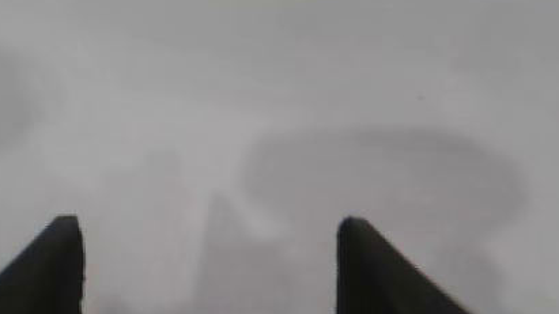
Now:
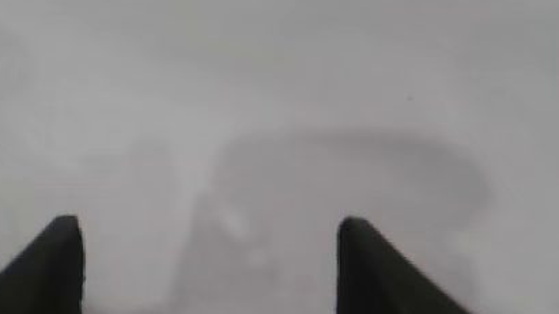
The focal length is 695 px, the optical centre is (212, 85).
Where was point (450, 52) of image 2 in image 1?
[463, 48]
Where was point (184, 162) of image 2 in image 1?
[196, 169]
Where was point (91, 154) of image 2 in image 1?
[103, 164]
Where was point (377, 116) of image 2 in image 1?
[390, 116]
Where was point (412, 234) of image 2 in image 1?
[431, 236]
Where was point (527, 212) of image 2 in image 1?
[548, 210]
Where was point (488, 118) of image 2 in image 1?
[505, 115]
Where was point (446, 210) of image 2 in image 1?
[465, 210]
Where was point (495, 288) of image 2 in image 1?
[518, 289]
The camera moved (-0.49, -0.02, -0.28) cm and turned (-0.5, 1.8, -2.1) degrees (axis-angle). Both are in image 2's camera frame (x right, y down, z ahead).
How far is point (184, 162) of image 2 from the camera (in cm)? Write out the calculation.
Match in image 1: (196, 169)
Lens distortion: small
Corrected for the turn = (196, 169) rotated by (0.5, -1.8, 2.1) degrees = (171, 162)
Parallax in x = 171 - 184 = -13 px
Pixels from centre = 171 - 212 = -41 px
Depth = (focal length * move right - pixels from centre * move ahead) / parallax = (695 * (-0.49) - (-41) * (-0.28)) / (-13) = (-340.55 - 11.48) / (-13) = -352.03 / (-13) = 27.1 cm
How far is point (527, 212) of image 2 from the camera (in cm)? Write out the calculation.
Match in image 1: (548, 210)
Lens distortion: small
Corrected for the turn = (548, 210) rotated by (0.5, -1.8, 2.1) degrees = (516, 214)
Parallax in x = 516 - 527 = -11 px
Pixels from centre = 516 - 212 = 304 px
Depth = (focal length * move right - pixels from centre * move ahead) / parallax = (695 * (-0.49) - 304 * (-0.28)) / (-11) = (-340.55 - (-85.12)) / (-11) = -255.43 / (-11) = 23.2 cm
